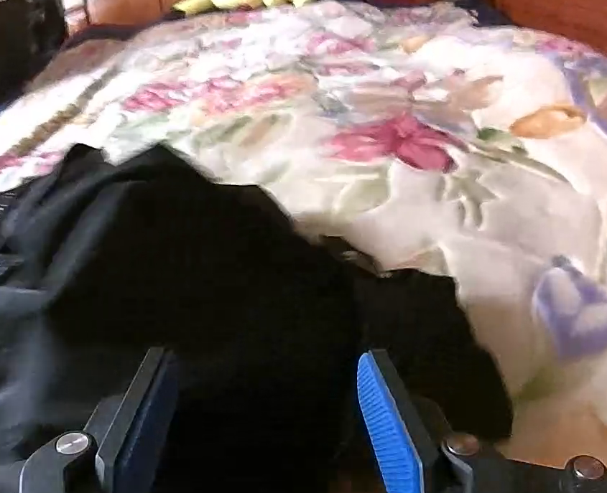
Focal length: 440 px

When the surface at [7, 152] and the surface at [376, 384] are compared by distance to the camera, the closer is the surface at [376, 384].
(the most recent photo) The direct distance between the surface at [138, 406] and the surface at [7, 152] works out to 27.1 inches.
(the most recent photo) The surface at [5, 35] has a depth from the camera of 41.3 inches.
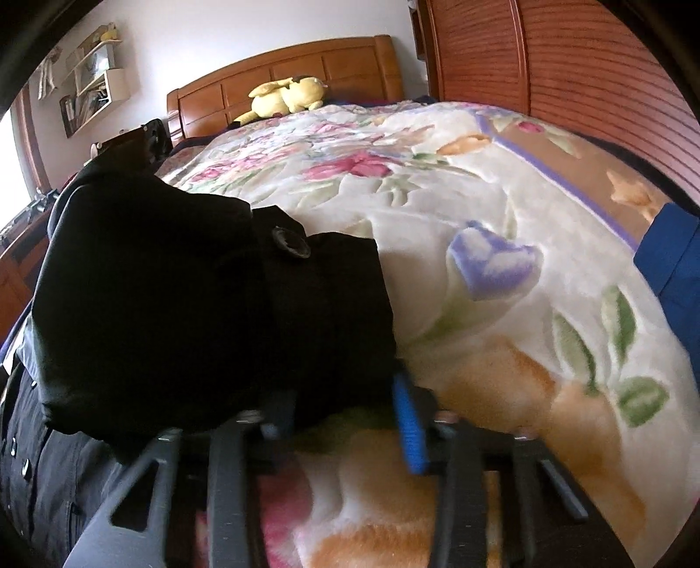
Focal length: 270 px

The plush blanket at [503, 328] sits 4.7 inches from the camera.
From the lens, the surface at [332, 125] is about 32.0 inches away.
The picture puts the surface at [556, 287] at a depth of 5.1 inches.
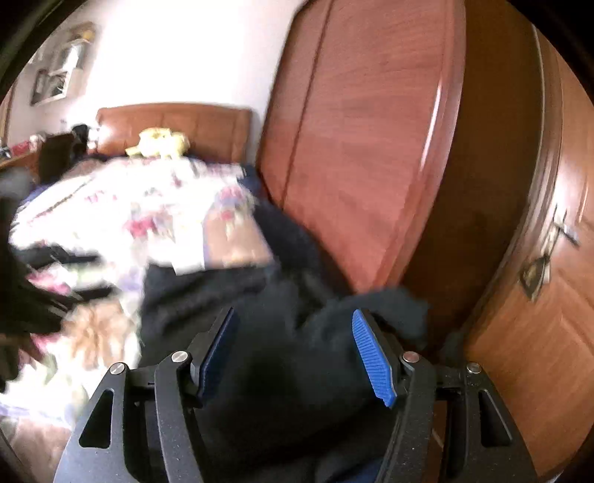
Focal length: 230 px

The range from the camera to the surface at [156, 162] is 47.5 inches.
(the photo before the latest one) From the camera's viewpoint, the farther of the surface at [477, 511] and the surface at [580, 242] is the surface at [580, 242].
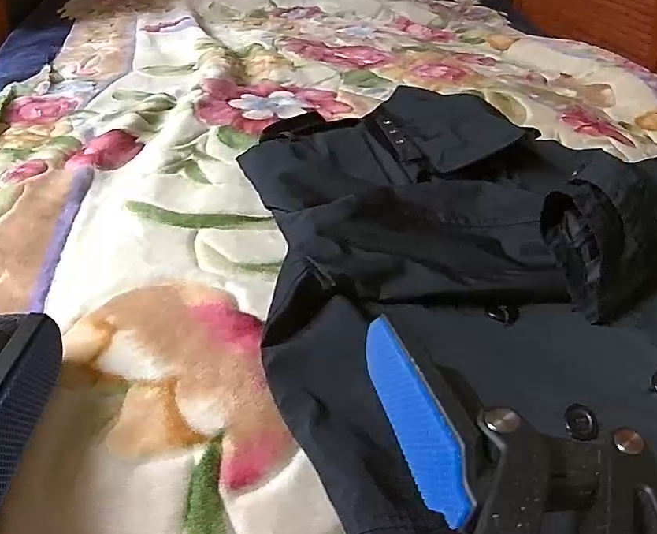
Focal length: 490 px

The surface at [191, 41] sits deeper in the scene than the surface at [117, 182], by 15.2 inches.
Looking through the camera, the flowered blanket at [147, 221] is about 14.0 inches away.
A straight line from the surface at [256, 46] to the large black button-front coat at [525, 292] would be 26.7 inches long.
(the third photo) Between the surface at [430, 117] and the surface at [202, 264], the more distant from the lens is the surface at [202, 264].
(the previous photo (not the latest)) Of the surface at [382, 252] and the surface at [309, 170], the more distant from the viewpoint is the surface at [309, 170].
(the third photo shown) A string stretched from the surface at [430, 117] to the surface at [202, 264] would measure 18.0 inches.
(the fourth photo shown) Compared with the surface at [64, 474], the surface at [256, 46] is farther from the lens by 24.0 inches.
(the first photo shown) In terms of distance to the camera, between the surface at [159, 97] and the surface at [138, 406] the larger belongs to the surface at [159, 97].
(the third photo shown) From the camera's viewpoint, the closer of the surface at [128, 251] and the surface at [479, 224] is the surface at [479, 224].
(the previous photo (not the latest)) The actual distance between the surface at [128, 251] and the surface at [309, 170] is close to 21.0 inches.
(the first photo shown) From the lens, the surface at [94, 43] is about 49.6 inches away.
